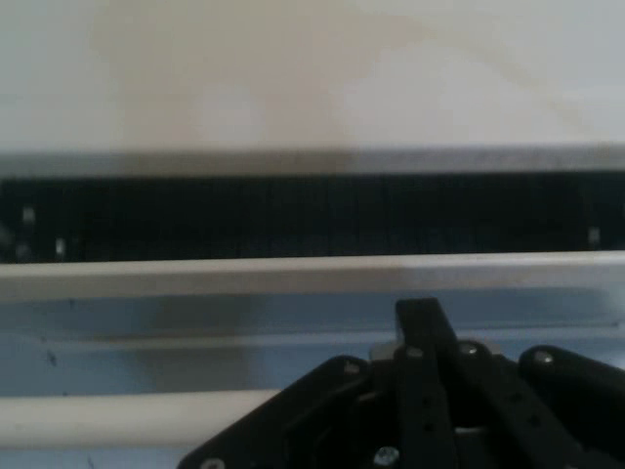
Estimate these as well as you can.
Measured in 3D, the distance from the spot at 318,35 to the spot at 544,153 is 9 cm.
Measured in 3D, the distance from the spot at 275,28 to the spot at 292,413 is 15 cm.
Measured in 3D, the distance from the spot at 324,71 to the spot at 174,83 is 5 cm.
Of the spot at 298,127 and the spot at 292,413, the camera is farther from the spot at 298,127.
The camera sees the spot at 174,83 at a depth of 21 cm.
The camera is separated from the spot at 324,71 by 21 cm.
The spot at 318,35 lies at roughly 22 cm from the camera.
